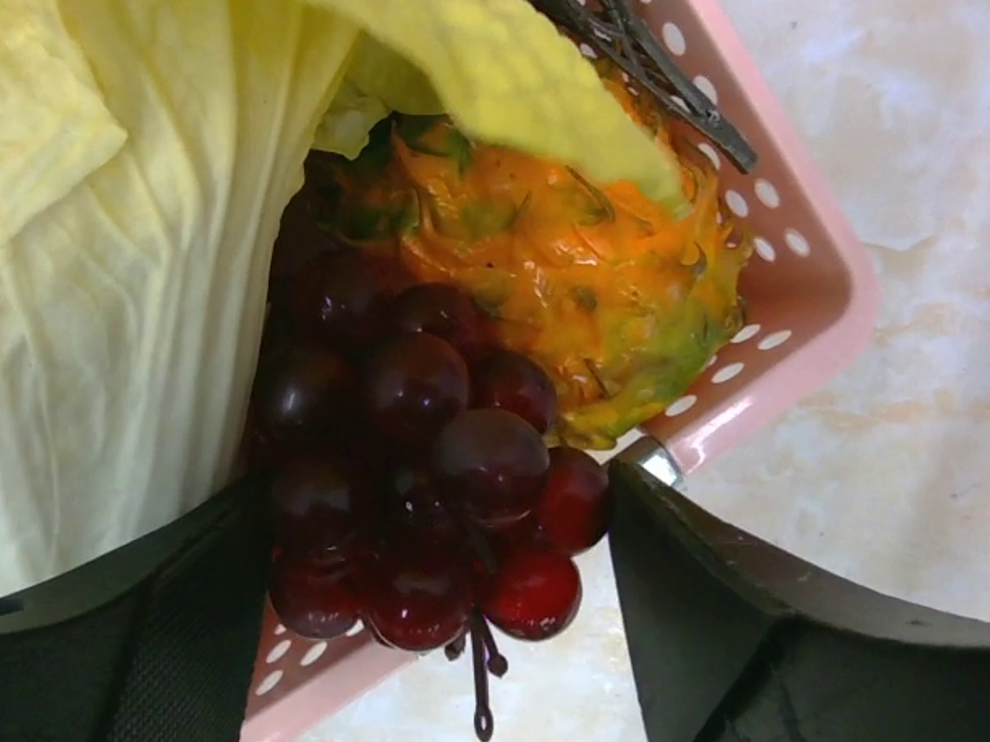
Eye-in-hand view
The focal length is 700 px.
Counting only the direction the gripper points, the pink basket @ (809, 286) is ahead of the jaw tips by 0.05 meters.
The left-right offset of the pink basket with respect to the end effector is 0.09 meters to the right.
